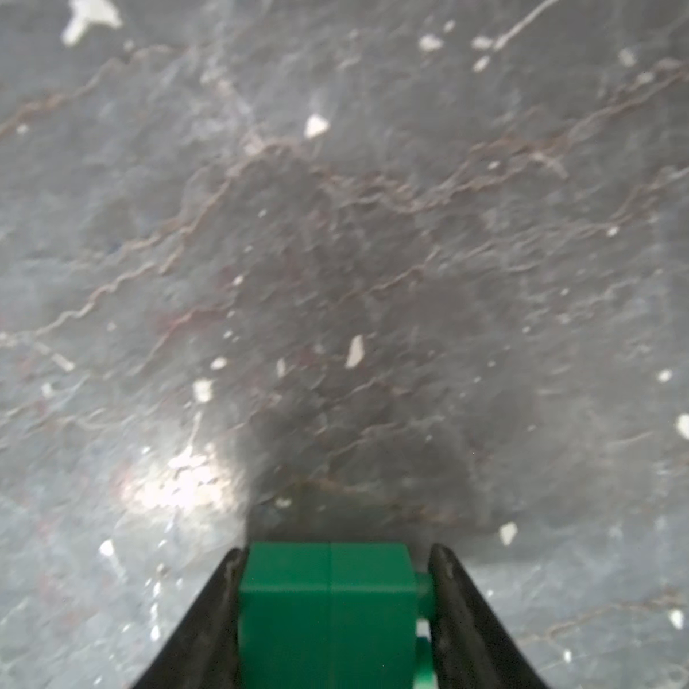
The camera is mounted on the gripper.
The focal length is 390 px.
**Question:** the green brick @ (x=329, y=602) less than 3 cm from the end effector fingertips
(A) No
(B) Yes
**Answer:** (B) Yes

